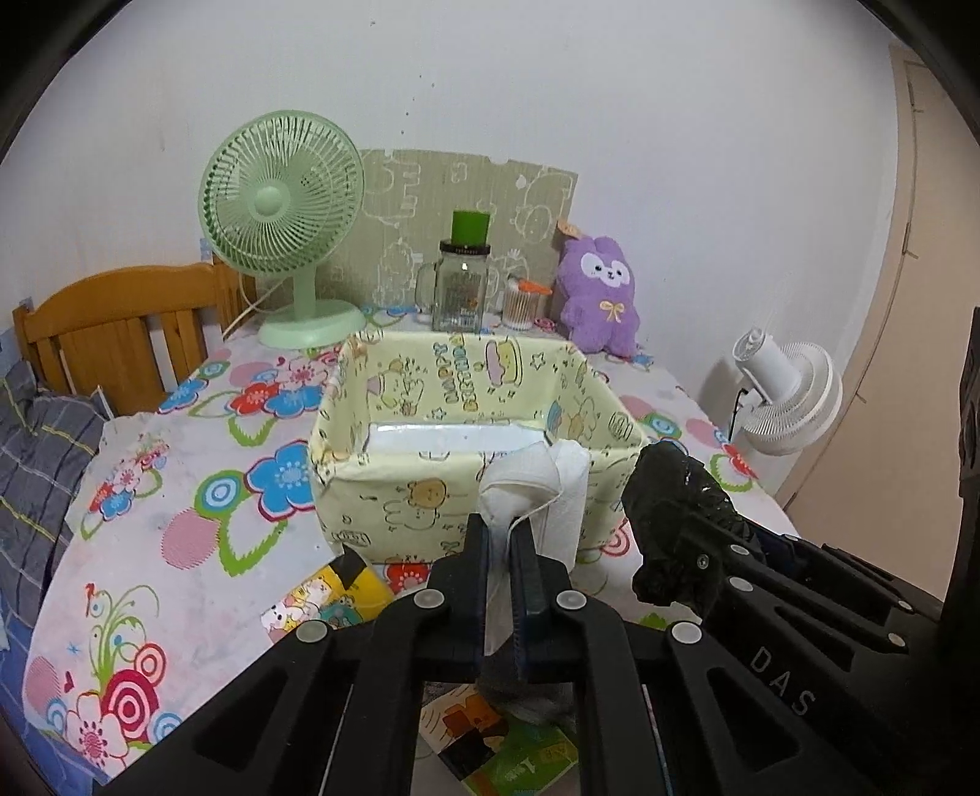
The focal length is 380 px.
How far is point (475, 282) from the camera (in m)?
0.496
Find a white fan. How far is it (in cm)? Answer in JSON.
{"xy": [797, 382], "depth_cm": 60.7}
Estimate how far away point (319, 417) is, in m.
0.188
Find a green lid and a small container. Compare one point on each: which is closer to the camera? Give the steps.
Green lid: pixel (471, 225), depth ≈ 45.5 cm
Small container: pixel (522, 294), depth ≈ 56.2 cm
Depths: 45.5 < 56.2
Closer to the camera: green lid
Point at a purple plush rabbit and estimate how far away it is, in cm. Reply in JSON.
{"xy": [600, 316], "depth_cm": 54.3}
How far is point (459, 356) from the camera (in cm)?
30.7
